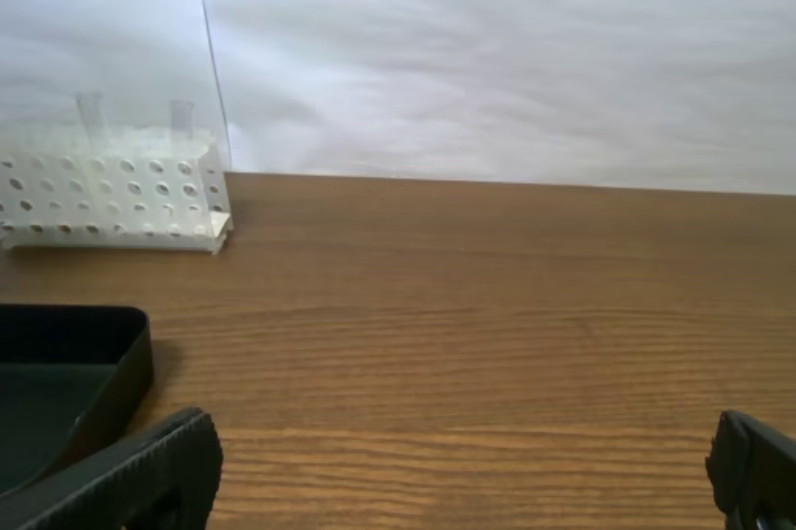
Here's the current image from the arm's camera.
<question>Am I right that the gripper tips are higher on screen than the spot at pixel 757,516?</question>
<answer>yes</answer>
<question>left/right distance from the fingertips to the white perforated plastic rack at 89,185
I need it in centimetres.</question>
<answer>32.1 cm left</answer>
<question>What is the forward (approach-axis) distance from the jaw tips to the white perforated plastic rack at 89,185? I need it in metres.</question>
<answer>0.294 m</answer>
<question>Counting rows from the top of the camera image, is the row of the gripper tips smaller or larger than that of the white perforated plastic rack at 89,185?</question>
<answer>larger</answer>
